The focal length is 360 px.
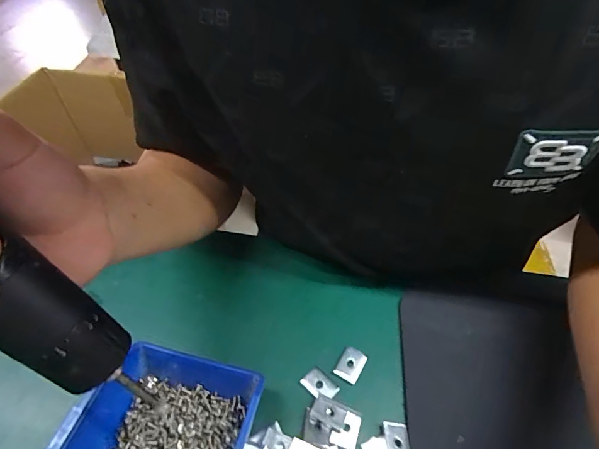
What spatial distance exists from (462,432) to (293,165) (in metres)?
0.247

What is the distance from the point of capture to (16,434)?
0.938 ft

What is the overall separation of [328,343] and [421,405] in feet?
0.301

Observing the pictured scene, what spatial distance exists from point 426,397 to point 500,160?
0.205 metres

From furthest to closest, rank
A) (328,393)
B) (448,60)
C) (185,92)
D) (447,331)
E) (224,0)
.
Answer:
(447,331), (328,393), (185,92), (224,0), (448,60)

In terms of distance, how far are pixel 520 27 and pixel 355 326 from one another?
0.858ft

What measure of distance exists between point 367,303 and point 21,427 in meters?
0.300

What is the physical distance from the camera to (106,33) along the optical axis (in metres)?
1.436

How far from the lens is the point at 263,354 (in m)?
0.329

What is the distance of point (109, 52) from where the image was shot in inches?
54.12

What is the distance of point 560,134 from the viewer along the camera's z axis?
0.607 ft

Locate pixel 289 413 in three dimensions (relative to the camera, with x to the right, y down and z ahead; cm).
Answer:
(-0.7, 15.2, 29.3)

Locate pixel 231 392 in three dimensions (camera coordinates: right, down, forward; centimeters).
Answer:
(-5.2, 13.0, 28.3)

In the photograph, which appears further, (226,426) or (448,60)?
(226,426)

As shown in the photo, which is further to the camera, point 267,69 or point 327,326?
point 327,326

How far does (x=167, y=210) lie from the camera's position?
25.4cm

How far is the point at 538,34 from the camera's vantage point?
163mm

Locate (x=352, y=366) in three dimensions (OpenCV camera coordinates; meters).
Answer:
(0.046, 0.124, 0.314)

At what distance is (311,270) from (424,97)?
0.221 meters

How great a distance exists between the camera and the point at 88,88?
40.74 inches

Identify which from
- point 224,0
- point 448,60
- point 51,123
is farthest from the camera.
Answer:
point 51,123

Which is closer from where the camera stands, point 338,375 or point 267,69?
point 267,69

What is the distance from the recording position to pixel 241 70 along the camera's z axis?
0.733ft
